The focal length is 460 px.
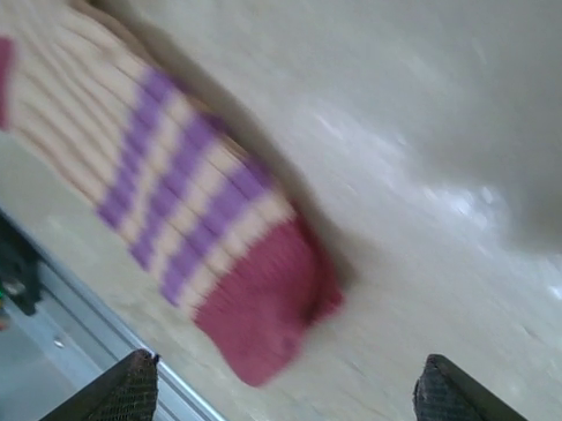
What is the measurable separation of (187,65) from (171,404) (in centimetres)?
20.5

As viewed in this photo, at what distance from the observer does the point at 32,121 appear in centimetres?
19.7

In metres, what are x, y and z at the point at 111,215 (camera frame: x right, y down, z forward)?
(-0.074, 0.002, 0.198)

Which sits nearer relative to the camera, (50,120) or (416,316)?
(416,316)

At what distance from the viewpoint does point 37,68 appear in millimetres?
186

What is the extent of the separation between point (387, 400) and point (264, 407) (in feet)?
0.23

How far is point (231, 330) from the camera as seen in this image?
0.17 m

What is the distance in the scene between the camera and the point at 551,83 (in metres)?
0.09

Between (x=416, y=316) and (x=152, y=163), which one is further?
(x=152, y=163)

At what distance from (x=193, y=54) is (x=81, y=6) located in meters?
0.04

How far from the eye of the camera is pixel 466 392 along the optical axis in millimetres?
74

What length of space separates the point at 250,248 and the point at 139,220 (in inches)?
2.42

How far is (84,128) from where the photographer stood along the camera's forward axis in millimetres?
186

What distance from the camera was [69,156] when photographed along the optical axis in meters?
0.20

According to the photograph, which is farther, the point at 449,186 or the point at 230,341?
the point at 230,341

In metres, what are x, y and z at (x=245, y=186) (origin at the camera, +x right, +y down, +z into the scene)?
(-0.011, -0.008, 0.143)

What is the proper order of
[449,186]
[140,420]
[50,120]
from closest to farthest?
[140,420]
[449,186]
[50,120]

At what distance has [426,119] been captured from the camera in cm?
11.3

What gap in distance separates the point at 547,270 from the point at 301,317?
6.7 centimetres

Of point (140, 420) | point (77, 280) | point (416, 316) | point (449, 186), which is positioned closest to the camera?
point (140, 420)

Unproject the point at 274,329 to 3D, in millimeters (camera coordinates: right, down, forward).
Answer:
(-2, 37, 142)

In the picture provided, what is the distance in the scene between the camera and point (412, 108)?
11.4 centimetres

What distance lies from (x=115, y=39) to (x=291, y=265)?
0.10 m
